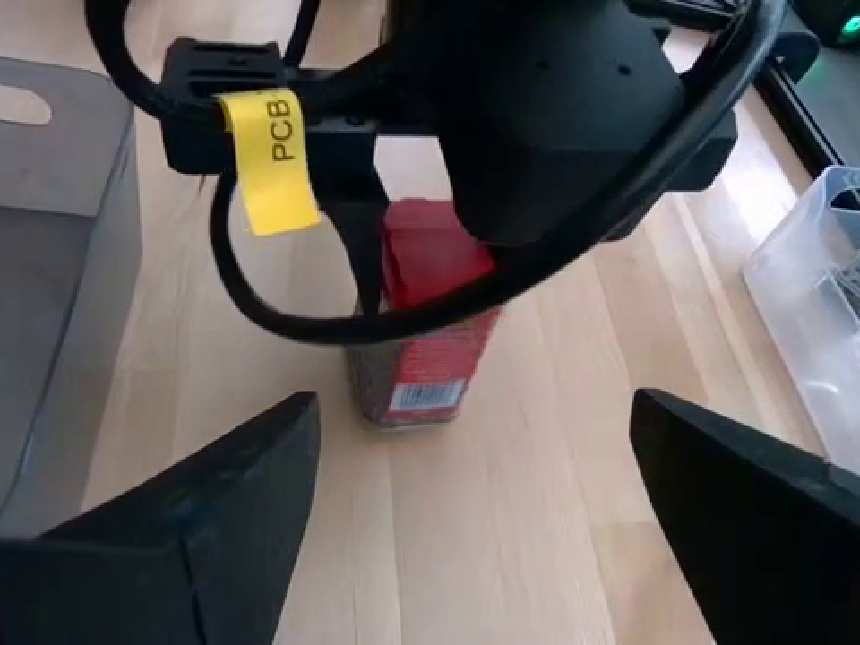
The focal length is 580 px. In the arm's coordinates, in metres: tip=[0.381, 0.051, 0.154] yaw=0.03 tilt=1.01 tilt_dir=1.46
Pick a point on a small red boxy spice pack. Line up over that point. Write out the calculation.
Small red boxy spice pack: at (411, 375)
Spot straight below the gripper: (361, 592)
Error right in the image ≈ 0.009 m
Error up in the image ≈ 0.071 m
Image right, in the arm's axes = (cos(yaw), sin(yaw)) = (cos(0.03), sin(0.03)) = (1.000, 0.030)
Image up, in the arm's axes = (-sin(yaw), cos(yaw)) = (-0.030, 1.000)
Move = error right × image right + error up × image up = 0.009 × (1.000, 0.030) + 0.071 × (-0.030, 1.000) = (0.007, 0.071) m
New position = tip + move = (0.381, 0.051) + (0.007, 0.071) = (0.388, 0.122) m
Length of the move = √(0.007² + 0.071²) = 0.071 m
Lined up already (within 0.02 m)? 0.071 ≥ 0.02, so no
